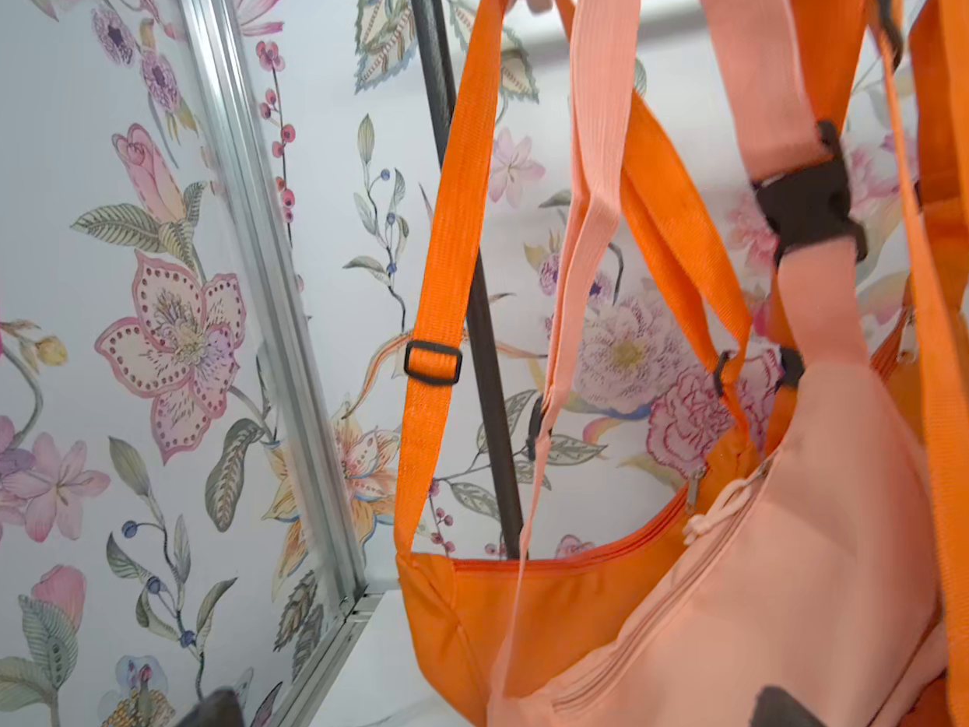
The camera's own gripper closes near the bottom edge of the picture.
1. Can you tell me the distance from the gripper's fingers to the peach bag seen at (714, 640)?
23.2 cm
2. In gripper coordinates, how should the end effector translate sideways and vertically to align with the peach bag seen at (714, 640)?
right: 11.7 cm, then down: 14.0 cm
